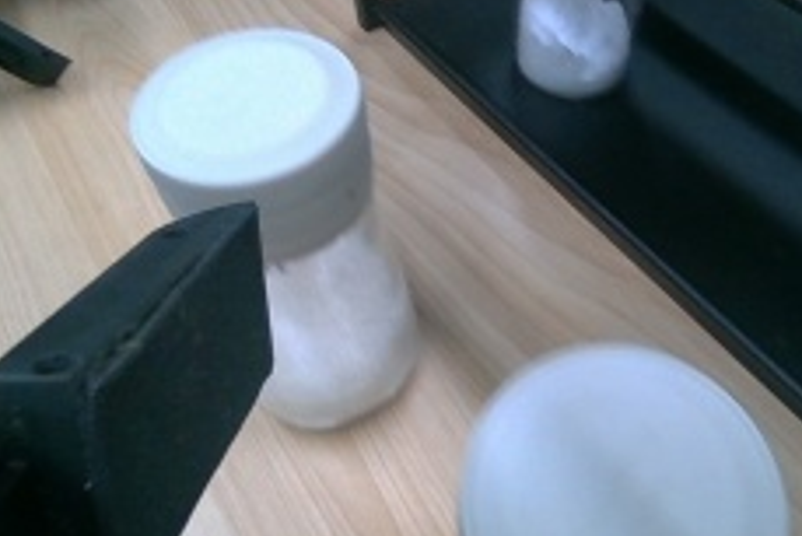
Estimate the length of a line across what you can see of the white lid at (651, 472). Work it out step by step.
True span ≈ 5.0 cm
Edge pixels: (467, 472), (779, 472)
Span in pixels = 779 − 467 = 312 px
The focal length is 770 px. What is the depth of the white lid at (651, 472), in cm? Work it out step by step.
Depth = focal length × true span / span in pixels = 770 × 5.0 / 312 = 12.3 cm
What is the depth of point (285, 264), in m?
0.19
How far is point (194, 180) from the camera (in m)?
0.17
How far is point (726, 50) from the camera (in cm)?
37.8
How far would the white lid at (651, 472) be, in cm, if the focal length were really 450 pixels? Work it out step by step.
Depth = focal length × true span / span in pixels = 450 × 5.0 / 312 = 7.2 cm
